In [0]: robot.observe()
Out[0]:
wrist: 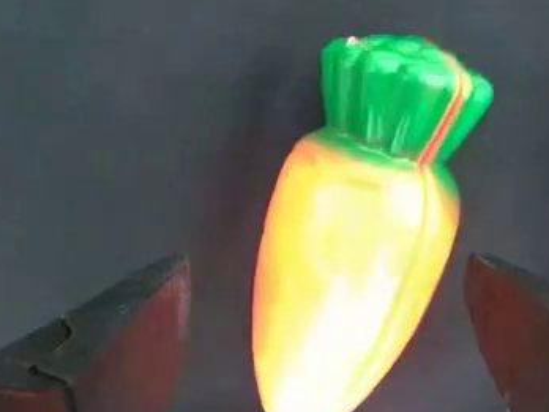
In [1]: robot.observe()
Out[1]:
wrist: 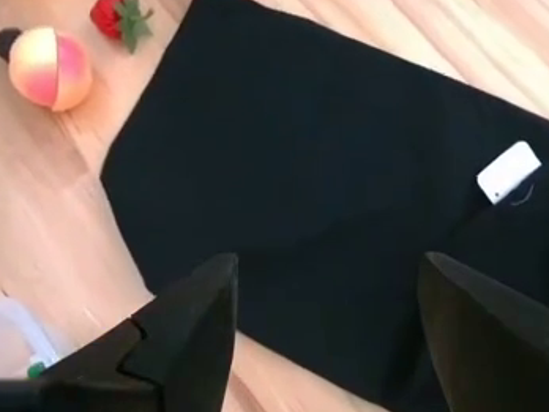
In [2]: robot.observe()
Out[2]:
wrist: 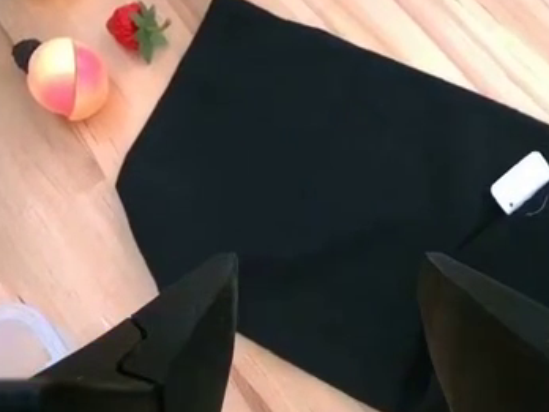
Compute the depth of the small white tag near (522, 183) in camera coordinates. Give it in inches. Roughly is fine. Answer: Roughly 14 inches
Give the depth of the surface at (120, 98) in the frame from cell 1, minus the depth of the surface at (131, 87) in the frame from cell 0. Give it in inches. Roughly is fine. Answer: 10 inches
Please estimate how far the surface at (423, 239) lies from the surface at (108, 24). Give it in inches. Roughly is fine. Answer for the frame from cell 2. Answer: Roughly 11 inches
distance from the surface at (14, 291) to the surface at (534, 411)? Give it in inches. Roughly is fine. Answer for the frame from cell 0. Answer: Roughly 5 inches
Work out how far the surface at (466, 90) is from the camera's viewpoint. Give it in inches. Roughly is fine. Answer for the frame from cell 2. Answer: Roughly 15 inches
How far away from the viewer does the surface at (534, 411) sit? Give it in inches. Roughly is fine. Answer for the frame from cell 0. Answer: Roughly 3 inches
